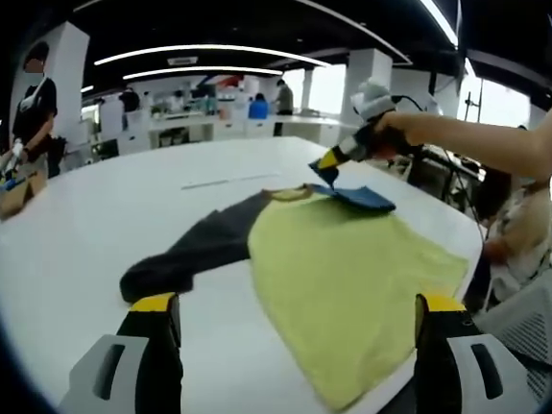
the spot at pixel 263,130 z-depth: 251 cm
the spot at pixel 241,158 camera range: 74 cm
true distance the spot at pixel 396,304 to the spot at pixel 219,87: 666 cm
